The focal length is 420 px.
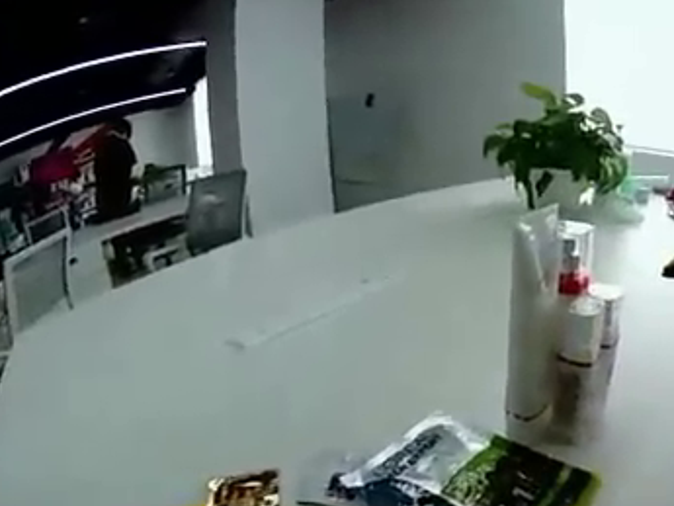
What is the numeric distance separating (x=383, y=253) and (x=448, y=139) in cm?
244.0

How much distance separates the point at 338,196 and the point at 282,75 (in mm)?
1549

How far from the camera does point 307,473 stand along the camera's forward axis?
0.300 meters

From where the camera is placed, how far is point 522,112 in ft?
8.052

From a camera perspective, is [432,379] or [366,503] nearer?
[366,503]

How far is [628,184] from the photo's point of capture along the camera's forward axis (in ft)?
3.344

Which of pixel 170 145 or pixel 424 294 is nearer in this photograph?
pixel 424 294

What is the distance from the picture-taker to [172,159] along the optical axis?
5.382 meters

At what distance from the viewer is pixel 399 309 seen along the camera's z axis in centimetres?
56.3

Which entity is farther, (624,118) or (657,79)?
(624,118)

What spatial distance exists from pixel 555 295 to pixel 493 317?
0.249 metres

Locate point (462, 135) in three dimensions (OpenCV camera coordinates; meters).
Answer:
(0.872, -0.887, 2.881)

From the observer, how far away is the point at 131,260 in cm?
249.6

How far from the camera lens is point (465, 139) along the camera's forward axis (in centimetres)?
286.6

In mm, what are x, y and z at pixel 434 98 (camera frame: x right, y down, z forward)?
(681, -1211, 2996)

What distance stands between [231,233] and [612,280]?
1949 millimetres

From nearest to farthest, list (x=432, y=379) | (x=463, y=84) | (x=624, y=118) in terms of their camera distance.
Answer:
(x=432, y=379) < (x=624, y=118) < (x=463, y=84)

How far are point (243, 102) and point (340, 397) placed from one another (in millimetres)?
2811

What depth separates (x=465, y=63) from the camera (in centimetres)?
270.6

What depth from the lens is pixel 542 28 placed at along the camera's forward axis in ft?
7.175

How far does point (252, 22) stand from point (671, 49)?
2735 mm

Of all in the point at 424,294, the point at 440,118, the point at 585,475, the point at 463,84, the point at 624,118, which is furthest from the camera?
the point at 440,118

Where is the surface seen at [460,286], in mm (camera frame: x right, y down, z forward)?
(186, 50, 607)
